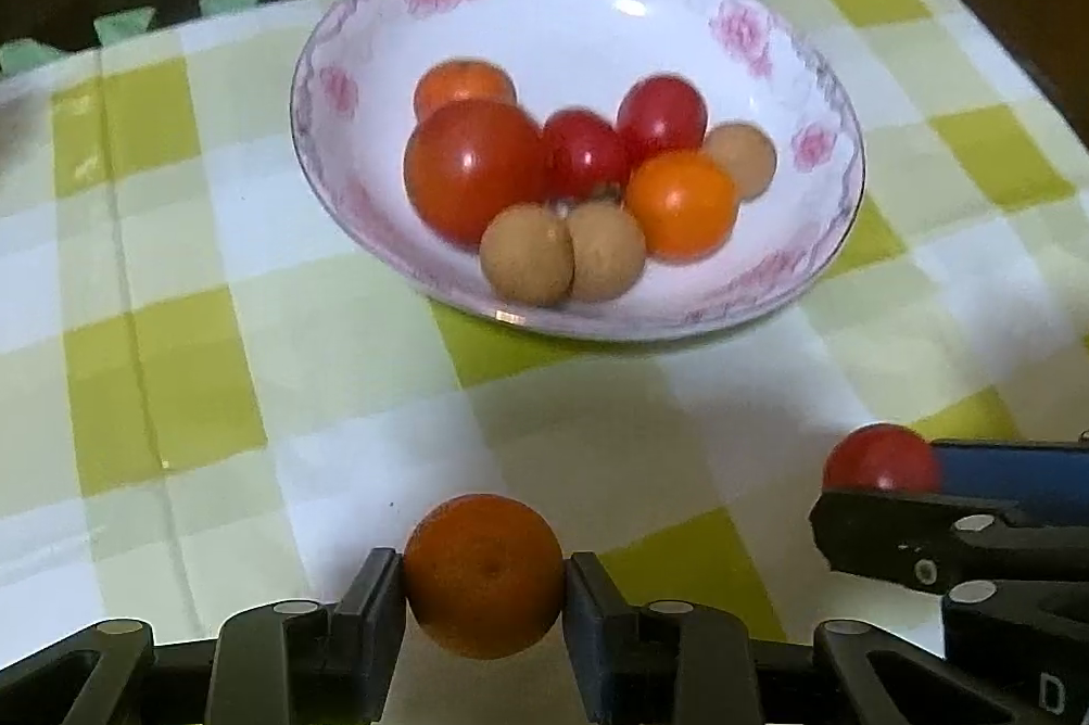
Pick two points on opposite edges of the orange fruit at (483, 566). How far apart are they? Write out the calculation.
Physical span: about 3.1 cm
Endpoints: (483, 494), (483, 659)
Apparent span = 659 - 494 = 165 px
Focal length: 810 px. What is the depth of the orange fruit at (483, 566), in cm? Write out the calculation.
Depth = focal length * physical span / apparent span = 810 * 3.1 / 165 = 15.2 cm
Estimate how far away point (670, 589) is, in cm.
20.4
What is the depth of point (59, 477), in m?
0.20
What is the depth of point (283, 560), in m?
0.20
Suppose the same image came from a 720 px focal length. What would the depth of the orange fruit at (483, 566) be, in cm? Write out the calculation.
Depth = focal length * physical span / apparent span = 720 * 3.1 / 165 = 13.5 cm
